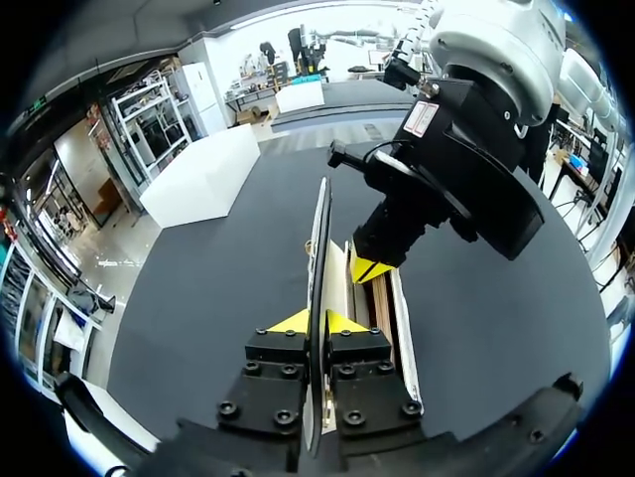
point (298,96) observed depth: 1.26 m
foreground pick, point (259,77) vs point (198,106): point (198,106)
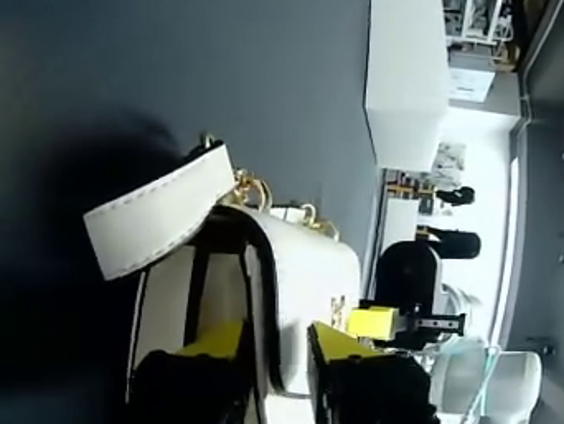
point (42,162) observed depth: 0.08 m
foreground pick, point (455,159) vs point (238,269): point (238,269)
